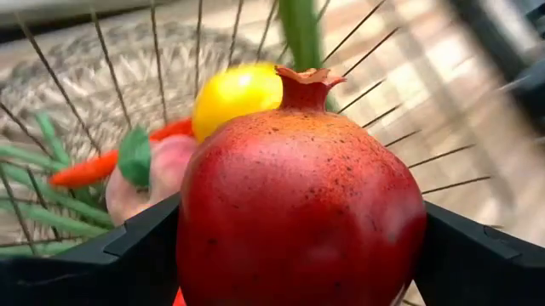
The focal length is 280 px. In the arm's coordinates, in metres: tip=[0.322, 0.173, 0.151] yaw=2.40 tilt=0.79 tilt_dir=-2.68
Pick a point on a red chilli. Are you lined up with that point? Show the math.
Red chilli: pixel (89, 168)
Where the gripper would land, going straight down: (299, 203)
Offset right in the picture ≈ -0.109 m
Offset up in the picture ≈ 0.042 m
Picture right, in the arm's axes = (cos(yaw), sin(yaw)) = (cos(2.40), sin(2.40)) = (-0.737, 0.675)
Picture up, in the arm's axes = (-sin(yaw), cos(yaw)) = (-0.675, -0.737)
Move = offset right · picture right + offset up · picture up = -0.109 · (-0.737, 0.675) + 0.042 · (-0.675, -0.737) = (0.052, -0.105) m
Goal = tip + move = (0.322, 0.173) + (0.052, -0.105) = (0.374, 0.068) m
Distance to move = √(0.052² + (-0.105)²) = 0.117 m
Lined up (within 0.02 m)? 0.117 ≥ 0.02, so no
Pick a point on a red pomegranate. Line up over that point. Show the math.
Red pomegranate: pixel (297, 195)
Where the gripper would land, going straight down: (299, 203)
Offset right in the picture ≈ -0.021 m
Offset up in the picture ≈ -0.008 m, after correcting for the viewing angle (in raw pixels, the point is above the landing spot)
Picture right, in the arm's axes = (cos(yaw), sin(yaw)) = (cos(2.40), sin(2.40)) = (-0.737, 0.675)
Picture up, in the arm's axes = (-sin(yaw), cos(yaw)) = (-0.675, -0.737)
Move = offset right · picture right + offset up · picture up = -0.021 · (-0.737, 0.675) + (-0.008) · (-0.675, -0.737) = (0.021, -0.008) m
Goal = tip + move = (0.322, 0.173) + (0.021, -0.008) = (0.343, 0.165) m
Distance to move = √(0.021² + (-0.008)²) = 0.022 m
Lined up before the move (within 0.02 m)? 0.022 ≥ 0.02, so no
